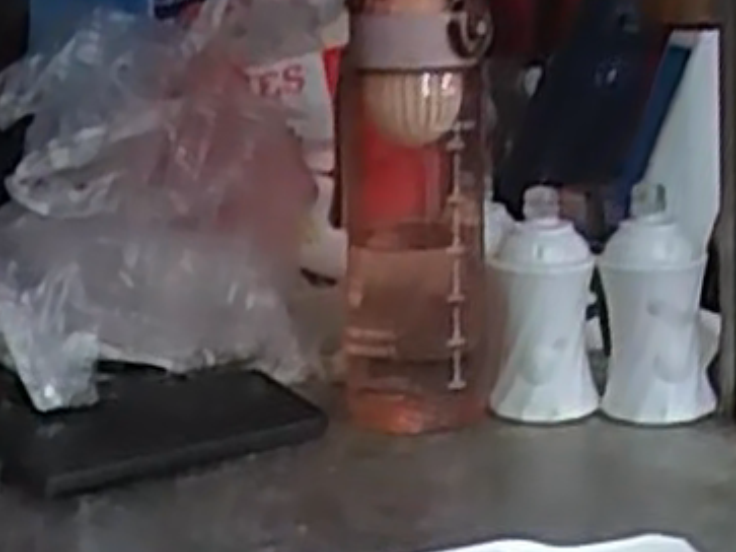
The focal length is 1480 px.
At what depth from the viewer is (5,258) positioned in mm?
780

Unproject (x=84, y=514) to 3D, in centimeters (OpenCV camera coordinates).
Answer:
(-13.2, 11.1, 68.4)

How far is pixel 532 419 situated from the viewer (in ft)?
2.630

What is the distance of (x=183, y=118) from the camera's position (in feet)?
2.859

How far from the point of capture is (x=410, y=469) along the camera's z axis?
72.7 cm

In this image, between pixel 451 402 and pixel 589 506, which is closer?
pixel 589 506

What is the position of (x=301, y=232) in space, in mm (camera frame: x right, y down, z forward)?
(-44, -28, 966)

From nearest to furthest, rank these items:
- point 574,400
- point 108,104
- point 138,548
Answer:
point 138,548
point 574,400
point 108,104

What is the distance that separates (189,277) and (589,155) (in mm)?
428

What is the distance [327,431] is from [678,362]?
0.188 m

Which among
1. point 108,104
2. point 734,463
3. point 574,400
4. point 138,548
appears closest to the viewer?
point 138,548

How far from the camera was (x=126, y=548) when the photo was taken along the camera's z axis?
2.165ft

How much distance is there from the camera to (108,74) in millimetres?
991

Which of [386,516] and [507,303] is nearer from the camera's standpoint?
[386,516]

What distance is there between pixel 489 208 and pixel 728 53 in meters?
0.151

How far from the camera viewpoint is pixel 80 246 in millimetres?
860

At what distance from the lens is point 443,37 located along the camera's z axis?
75.6cm

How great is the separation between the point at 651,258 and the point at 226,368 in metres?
0.260

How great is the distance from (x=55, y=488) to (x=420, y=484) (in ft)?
0.571

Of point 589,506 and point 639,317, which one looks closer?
point 589,506

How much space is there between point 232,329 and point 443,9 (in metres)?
0.240

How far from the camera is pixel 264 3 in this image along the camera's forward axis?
1169mm

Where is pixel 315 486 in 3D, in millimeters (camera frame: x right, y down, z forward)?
(-26, 102, 716)
